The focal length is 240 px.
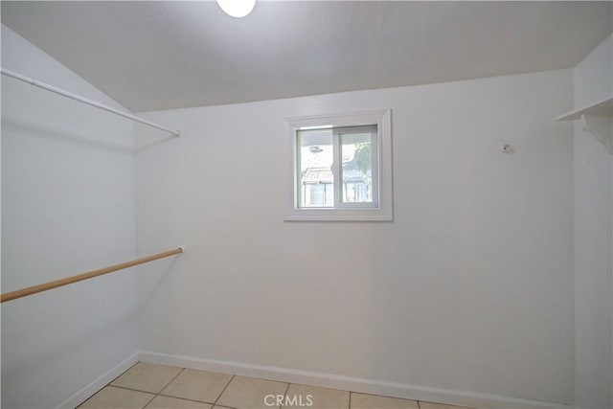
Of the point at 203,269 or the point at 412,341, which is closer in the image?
the point at 412,341

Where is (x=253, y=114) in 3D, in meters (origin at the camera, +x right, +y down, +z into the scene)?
(-0.38, -0.64, 1.68)

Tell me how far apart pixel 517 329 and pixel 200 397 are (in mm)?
1992

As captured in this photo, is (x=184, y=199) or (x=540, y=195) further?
(x=184, y=199)

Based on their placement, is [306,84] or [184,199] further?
[184,199]

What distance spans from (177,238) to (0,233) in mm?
842

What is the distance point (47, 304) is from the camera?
4.46 feet

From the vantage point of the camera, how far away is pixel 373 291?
1528 millimetres

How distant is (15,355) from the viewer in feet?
4.01

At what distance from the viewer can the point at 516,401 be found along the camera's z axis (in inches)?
54.1

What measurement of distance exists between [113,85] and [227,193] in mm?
1055

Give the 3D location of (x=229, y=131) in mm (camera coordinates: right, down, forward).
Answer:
(-564, -533, 1721)

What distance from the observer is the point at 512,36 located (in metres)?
1.16

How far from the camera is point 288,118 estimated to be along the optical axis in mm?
1625

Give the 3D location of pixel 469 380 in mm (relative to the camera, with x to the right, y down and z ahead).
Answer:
(992, 1071, 1429)

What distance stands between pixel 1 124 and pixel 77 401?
1653 mm

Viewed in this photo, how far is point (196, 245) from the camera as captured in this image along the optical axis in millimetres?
1782

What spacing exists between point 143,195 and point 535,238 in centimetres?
268

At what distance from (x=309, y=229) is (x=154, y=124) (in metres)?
1.35

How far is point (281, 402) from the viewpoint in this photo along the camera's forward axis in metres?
1.46

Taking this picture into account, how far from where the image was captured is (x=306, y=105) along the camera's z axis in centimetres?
161
